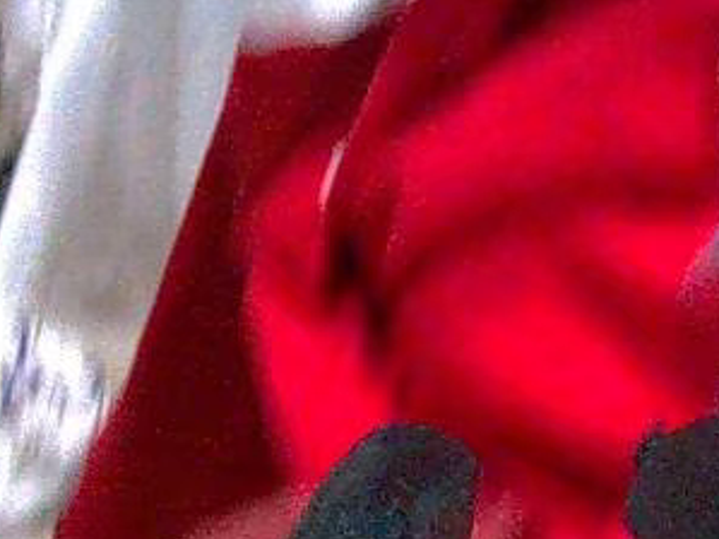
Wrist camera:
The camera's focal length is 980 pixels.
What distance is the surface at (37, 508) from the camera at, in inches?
It's about 38.0 in away.
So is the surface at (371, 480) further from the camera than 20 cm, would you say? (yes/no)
no
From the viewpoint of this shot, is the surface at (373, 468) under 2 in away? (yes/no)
no
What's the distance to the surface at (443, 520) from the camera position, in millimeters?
I'd estimate 83 mm.
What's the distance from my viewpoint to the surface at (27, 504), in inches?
Depth: 38.0 in.
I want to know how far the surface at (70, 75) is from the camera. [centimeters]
It's 67.9 cm away.
